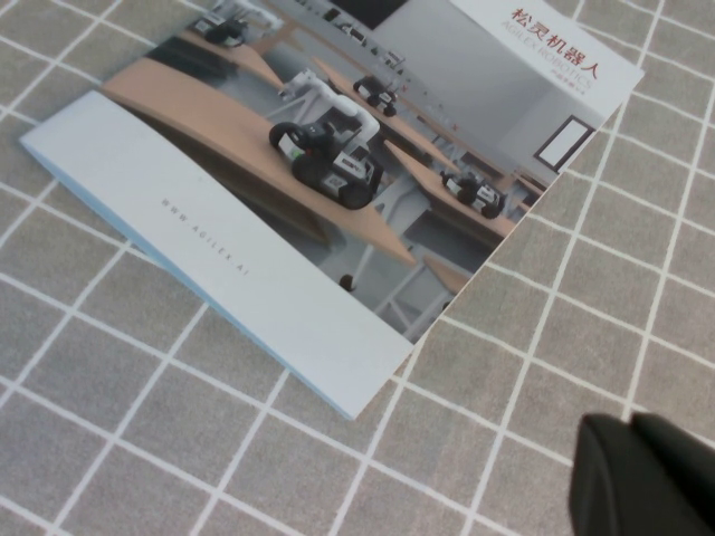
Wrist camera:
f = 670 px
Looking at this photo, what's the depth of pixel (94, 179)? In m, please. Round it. 0.32 m or so.
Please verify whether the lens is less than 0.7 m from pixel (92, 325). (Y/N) Y.
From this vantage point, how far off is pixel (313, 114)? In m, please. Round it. It's roughly 0.36 m from the lens.
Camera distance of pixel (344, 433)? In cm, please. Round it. Roughly 29 cm from the viewpoint.
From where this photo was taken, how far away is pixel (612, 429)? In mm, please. That's 98 mm.
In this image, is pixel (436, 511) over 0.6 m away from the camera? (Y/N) N.
